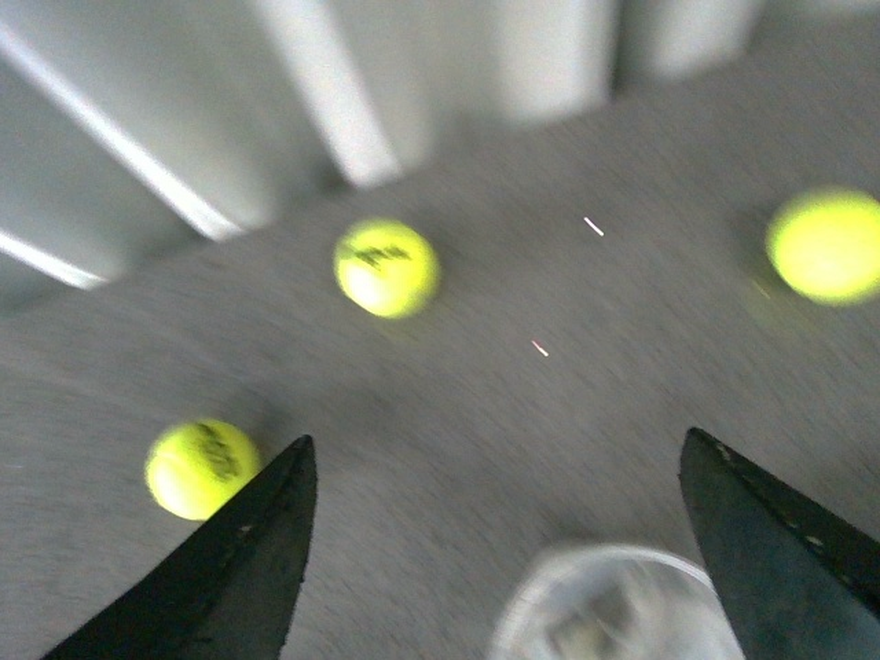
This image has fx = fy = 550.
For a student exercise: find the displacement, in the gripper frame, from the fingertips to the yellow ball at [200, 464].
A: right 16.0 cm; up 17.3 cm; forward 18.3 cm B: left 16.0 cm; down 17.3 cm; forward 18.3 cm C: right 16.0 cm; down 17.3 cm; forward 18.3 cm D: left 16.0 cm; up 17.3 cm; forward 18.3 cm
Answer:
B
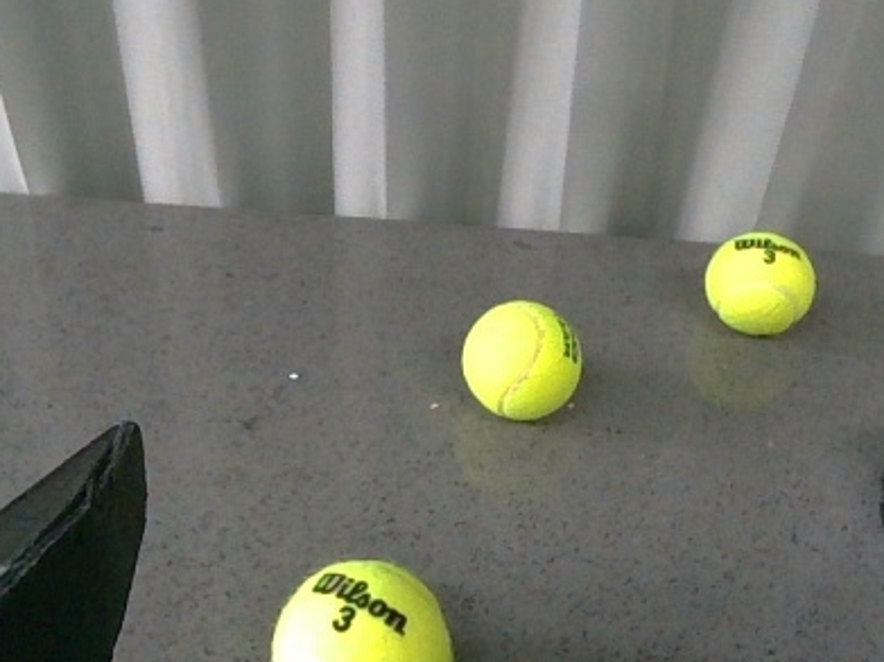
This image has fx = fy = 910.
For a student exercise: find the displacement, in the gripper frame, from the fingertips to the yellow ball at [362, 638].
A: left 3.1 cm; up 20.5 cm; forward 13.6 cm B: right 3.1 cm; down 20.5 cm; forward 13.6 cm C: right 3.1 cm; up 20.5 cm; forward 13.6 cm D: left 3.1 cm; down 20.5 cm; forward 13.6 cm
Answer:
D
